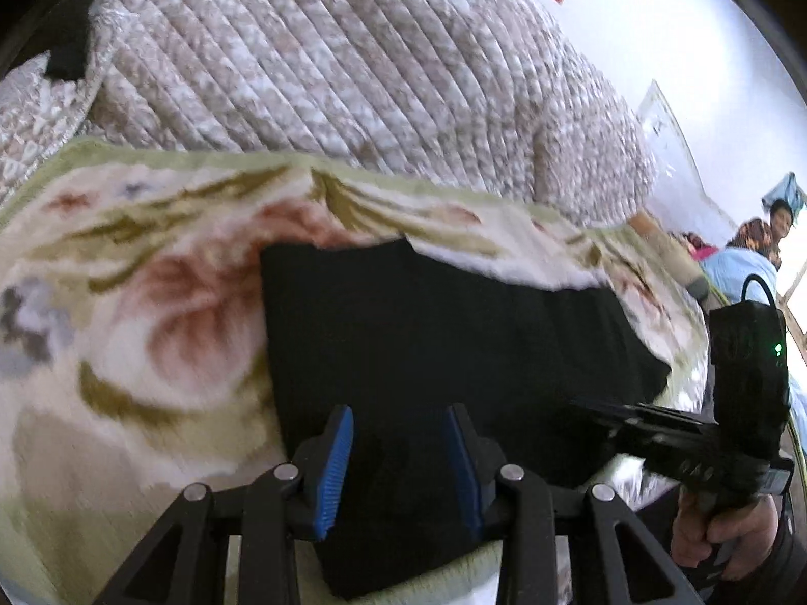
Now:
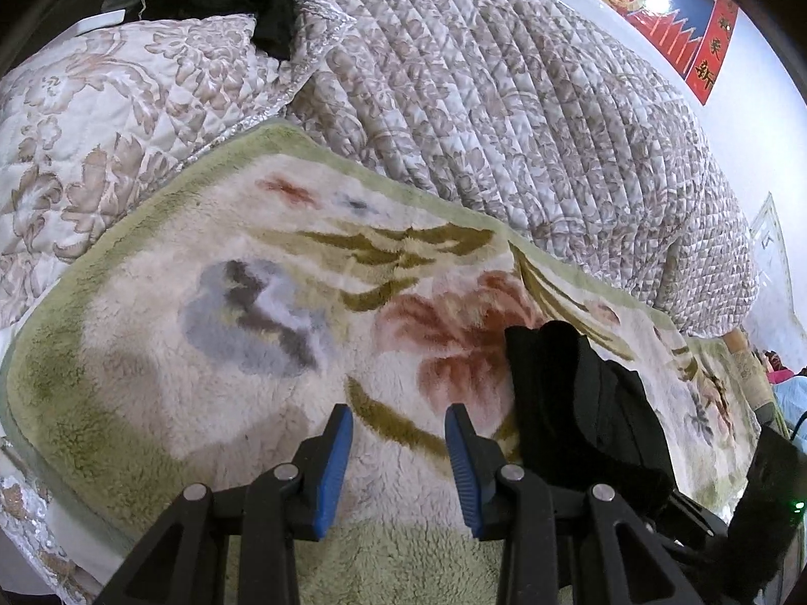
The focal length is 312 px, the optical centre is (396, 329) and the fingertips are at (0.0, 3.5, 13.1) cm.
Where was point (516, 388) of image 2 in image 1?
[268, 319]
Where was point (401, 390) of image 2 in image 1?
[127, 360]
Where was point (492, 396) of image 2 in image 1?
[238, 338]
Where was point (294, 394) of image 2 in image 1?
[23, 394]
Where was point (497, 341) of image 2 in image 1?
[254, 272]
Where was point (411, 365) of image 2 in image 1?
[143, 330]
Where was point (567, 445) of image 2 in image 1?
[305, 371]
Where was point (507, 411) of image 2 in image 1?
[256, 351]
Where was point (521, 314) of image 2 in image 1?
[302, 234]
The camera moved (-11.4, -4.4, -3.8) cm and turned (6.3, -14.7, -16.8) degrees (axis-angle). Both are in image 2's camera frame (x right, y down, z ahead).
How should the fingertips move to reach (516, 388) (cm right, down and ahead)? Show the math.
Same point in image 1: (268, 319)
Lens distortion: too large to triangulate
Estimated depth ≈ 21.2 cm
Right of the camera ≈ 8.7 cm
Down from the camera ≈ 4.3 cm
Offset = (right, down, depth) − fingertips = (8.7, 4.3, 21.2) − (0.0, 3.5, 13.1) = (8.7, 0.8, 8.1) cm
Between the fingers? no
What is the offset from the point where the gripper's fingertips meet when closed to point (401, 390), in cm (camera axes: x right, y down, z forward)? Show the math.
Same point in image 1: (127, 360)
Lens distortion: too large to triangulate
Estimated depth ≈ 19.1 cm
Right of the camera = (x − centre x) × depth / focal length = (401 − 396) × 19.1 / 312 = 0.3 cm
Down from the camera = (y − centre y) × depth / focal length = (390 − 329) × 19.1 / 312 = 3.7 cm
Offset = (right, down, depth) − fingertips = (0.3, 3.7, 19.1) − (0.0, 3.5, 13.1) = (0.3, 0.2, 6.0) cm
Between the fingers? no
